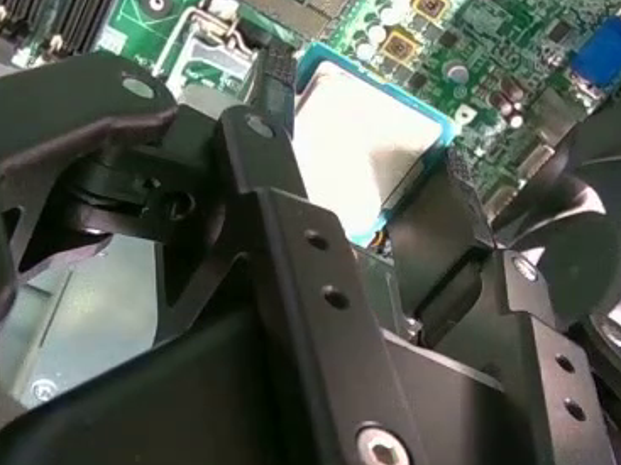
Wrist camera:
> As seen in the photo, which lies farther from the camera: the surface at (584, 432) or the surface at (493, 139)?
the surface at (493, 139)
> the depth at the surface at (107, 426)? A rough figure will do.
6 cm
> What's the depth of the surface at (183, 459) in this frame? A rough figure will do.
6 cm
> Depth estimate for the surface at (176, 205), please. A rough figure will do.
11 cm
> Determine the distance from the surface at (584, 432) to the surface at (107, 426). A rough figure will do.
6 cm
> Please tell me the depth of the surface at (591, 188) as seen from the camera. A rough figure will do.
21 cm
